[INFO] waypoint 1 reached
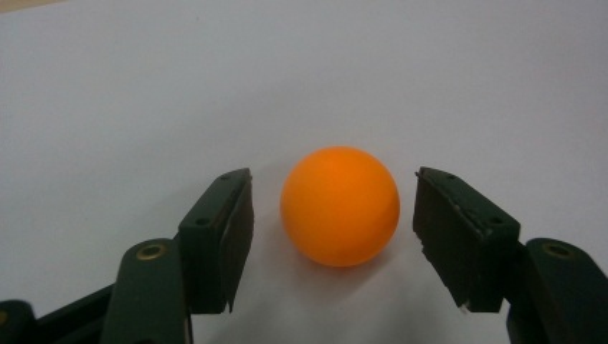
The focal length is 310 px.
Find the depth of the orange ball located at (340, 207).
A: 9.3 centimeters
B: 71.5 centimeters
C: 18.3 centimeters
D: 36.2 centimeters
A
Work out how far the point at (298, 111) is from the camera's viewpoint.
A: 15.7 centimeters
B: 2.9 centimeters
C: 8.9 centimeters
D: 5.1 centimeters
A
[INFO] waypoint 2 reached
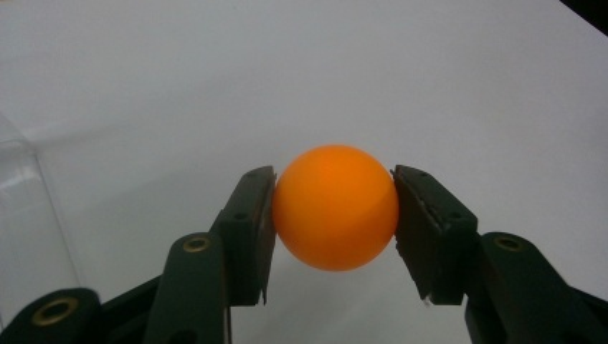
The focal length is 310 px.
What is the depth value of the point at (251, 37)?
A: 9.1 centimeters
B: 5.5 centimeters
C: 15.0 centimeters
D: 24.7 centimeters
D
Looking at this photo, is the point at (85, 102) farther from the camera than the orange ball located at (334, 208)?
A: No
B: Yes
B
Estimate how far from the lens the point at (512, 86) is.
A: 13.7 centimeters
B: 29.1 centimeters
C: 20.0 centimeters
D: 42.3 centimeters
B
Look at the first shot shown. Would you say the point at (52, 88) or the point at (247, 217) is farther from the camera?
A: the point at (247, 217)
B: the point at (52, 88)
B
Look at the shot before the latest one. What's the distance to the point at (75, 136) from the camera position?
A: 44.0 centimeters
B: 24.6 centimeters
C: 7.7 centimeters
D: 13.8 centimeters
D
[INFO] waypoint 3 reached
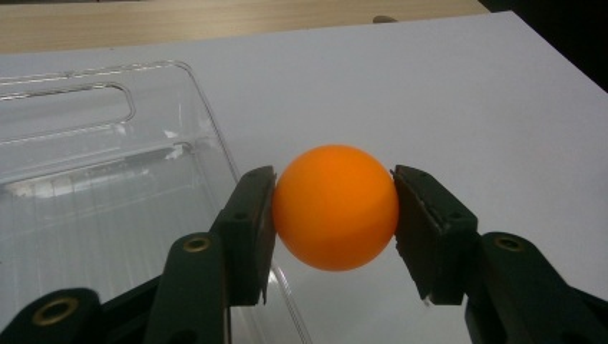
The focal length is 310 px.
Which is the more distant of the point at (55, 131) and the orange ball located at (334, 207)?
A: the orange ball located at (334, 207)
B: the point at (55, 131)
B
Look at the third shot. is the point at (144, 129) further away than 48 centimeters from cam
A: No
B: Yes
A
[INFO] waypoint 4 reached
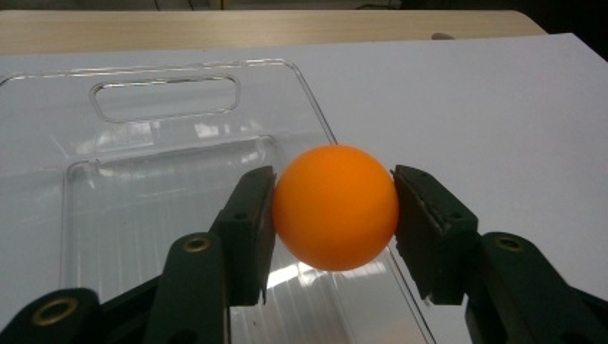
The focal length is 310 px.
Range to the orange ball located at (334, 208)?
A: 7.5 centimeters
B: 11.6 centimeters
A
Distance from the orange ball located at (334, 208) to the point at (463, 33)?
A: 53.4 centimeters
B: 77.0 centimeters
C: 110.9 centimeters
A
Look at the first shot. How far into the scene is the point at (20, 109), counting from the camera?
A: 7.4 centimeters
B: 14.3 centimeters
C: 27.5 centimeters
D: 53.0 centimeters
B
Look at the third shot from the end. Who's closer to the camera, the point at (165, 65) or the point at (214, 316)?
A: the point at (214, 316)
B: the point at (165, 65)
A
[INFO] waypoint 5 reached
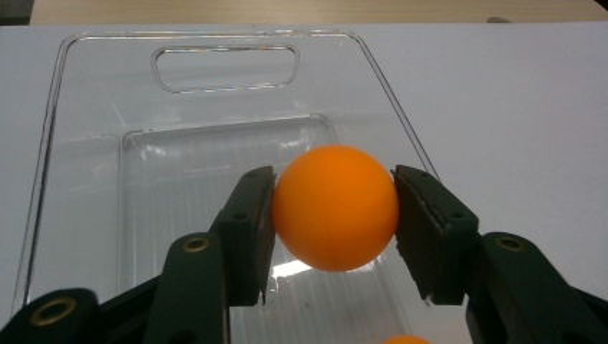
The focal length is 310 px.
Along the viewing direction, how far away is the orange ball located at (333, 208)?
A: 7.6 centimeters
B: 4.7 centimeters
A
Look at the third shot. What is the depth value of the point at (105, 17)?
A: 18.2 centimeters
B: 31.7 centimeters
B
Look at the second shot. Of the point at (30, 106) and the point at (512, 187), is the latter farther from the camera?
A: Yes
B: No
A
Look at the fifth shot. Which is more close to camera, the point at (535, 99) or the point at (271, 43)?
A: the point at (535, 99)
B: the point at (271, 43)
B
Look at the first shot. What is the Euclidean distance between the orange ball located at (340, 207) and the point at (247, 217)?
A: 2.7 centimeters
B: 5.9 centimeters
A
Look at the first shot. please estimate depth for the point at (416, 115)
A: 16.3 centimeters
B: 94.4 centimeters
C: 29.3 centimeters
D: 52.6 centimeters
A
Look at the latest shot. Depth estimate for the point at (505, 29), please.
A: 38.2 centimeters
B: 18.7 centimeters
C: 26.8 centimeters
A
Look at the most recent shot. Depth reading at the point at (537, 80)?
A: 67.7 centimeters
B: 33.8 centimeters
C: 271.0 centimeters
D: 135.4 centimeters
B
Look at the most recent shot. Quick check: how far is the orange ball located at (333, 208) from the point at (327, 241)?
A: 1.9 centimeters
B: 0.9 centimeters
B
